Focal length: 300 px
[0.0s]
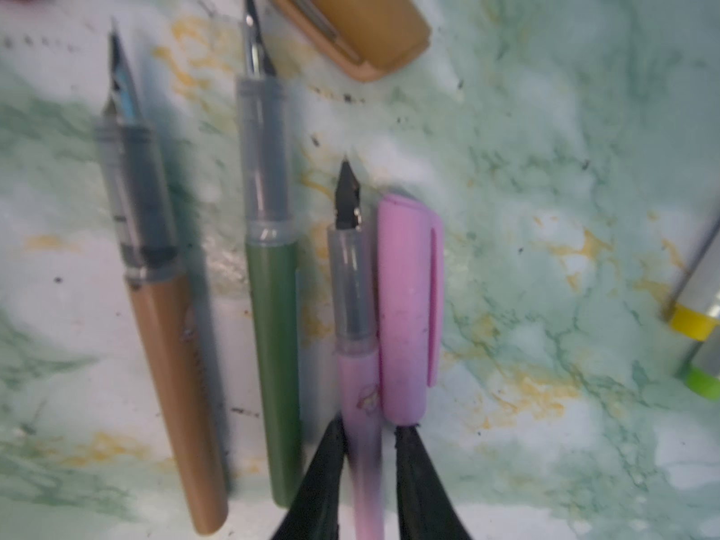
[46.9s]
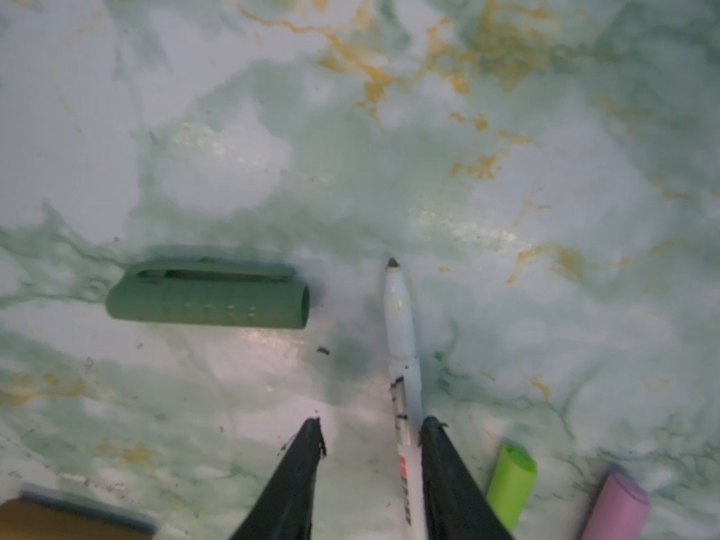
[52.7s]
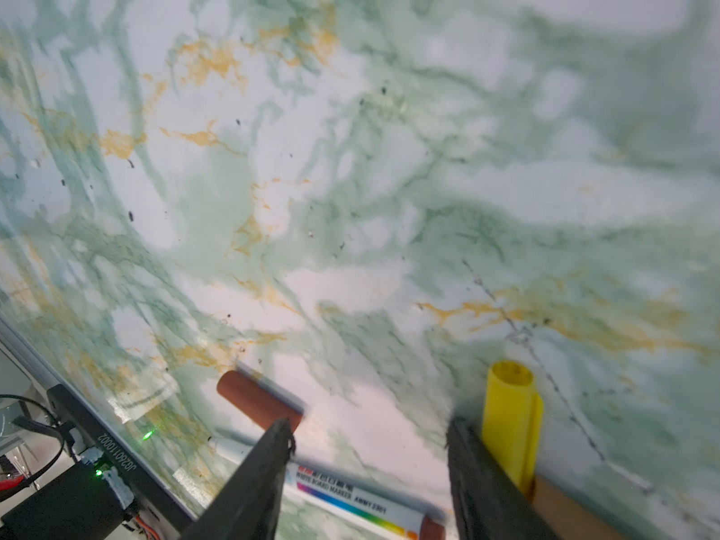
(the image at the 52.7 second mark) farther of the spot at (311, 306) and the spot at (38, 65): the spot at (38, 65)
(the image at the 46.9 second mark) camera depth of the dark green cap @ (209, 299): 87 mm
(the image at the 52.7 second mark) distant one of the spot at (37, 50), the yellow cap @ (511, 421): the spot at (37, 50)
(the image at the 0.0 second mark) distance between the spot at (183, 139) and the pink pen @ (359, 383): 69 mm
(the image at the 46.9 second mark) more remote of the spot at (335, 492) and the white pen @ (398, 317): the spot at (335, 492)
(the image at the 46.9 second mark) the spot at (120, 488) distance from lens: 124 mm
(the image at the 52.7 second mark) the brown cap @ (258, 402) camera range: 132 mm
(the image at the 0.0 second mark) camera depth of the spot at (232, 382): 88 mm
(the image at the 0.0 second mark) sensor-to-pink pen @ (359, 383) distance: 80 mm
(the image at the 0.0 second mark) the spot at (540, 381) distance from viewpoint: 99 mm
